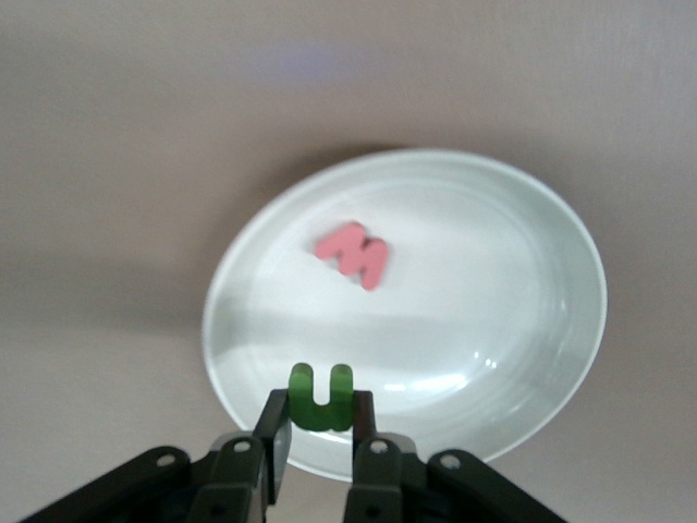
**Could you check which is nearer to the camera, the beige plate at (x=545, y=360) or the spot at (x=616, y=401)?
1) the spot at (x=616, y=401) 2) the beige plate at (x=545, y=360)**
2) the beige plate at (x=545, y=360)

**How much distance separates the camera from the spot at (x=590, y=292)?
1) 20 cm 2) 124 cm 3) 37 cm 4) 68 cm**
1) 20 cm

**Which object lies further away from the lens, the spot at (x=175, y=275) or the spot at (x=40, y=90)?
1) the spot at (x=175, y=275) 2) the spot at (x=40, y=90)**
1) the spot at (x=175, y=275)

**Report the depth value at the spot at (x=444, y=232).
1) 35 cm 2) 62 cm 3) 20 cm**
3) 20 cm

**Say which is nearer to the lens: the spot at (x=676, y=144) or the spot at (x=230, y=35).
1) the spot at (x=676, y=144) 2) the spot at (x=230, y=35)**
2) the spot at (x=230, y=35)

